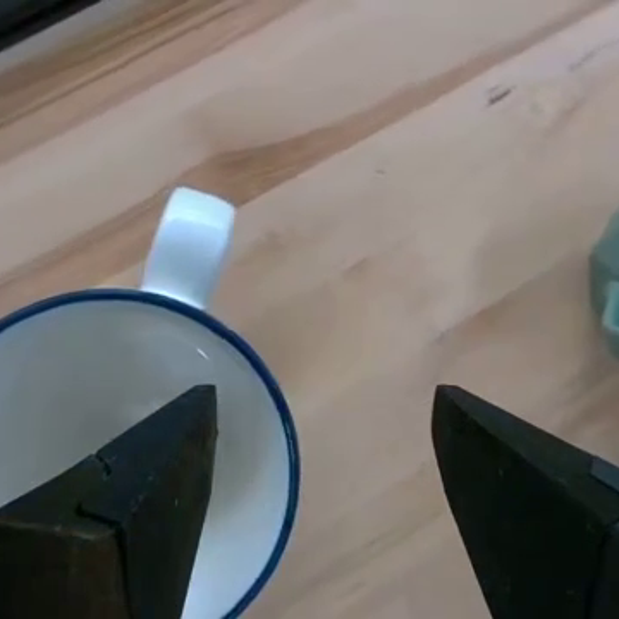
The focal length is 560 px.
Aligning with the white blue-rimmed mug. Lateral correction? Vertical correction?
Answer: Left by 0.049 m and up by 0.007 m
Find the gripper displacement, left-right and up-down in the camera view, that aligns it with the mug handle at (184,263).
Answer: Left by 0.033 m and up by 0.022 m
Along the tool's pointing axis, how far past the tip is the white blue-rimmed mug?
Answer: Approx. 0.012 m
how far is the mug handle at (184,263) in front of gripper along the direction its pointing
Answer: Approx. 0.029 m
